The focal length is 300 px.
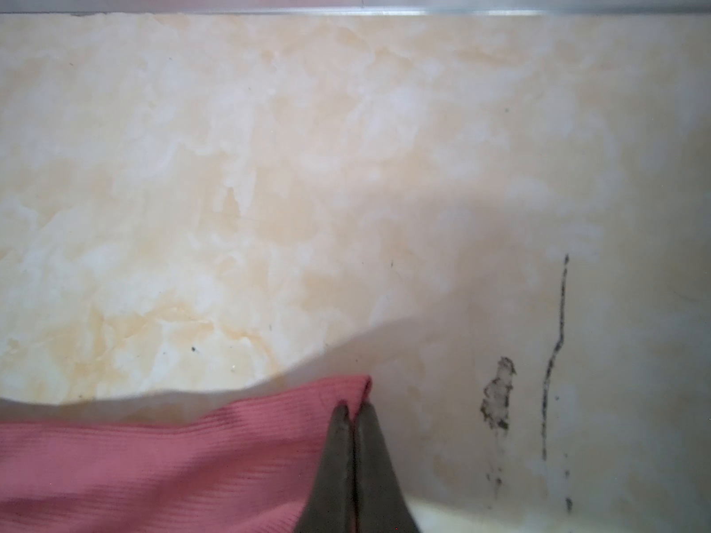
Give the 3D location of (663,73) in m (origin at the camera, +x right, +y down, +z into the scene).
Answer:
(0.120, -0.070, 0.118)

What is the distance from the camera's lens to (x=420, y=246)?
0.387 ft

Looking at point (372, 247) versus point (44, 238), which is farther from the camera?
point (44, 238)

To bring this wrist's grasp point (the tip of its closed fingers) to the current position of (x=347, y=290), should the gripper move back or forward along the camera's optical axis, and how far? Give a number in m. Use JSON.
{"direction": "forward", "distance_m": 0.023}

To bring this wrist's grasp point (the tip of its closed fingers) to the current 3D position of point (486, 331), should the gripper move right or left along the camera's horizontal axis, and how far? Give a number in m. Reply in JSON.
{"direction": "right", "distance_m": 0.049}

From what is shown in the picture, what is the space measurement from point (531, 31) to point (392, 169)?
8.4 centimetres

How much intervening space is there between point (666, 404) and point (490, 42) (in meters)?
0.14

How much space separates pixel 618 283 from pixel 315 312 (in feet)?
0.36

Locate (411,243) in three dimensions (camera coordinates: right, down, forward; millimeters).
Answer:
(22, -9, 119)

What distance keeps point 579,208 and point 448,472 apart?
0.10 metres

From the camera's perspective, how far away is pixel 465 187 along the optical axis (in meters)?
0.12

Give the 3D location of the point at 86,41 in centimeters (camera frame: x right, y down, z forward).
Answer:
(-15.9, -12.4, 17.1)

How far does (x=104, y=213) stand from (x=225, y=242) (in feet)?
0.23

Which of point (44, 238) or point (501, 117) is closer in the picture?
point (501, 117)

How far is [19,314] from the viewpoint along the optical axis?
13.9 cm

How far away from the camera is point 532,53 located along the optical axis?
12.8cm

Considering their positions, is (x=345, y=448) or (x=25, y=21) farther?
(x=25, y=21)

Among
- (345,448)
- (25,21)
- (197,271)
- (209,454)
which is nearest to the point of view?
(345,448)

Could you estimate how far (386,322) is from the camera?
0.11 meters

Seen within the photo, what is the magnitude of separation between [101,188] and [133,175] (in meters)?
0.02

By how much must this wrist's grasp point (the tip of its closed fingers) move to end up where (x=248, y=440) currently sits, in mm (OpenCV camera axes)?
(-37, 9, 13)

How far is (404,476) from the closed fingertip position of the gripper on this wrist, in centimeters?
2.4

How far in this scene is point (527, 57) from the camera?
12.8cm

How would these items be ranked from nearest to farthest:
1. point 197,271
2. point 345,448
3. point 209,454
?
point 345,448 < point 209,454 < point 197,271

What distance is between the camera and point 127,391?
12.0 centimetres

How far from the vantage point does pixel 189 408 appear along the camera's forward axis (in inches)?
4.50

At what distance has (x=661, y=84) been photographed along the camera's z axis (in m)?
0.12
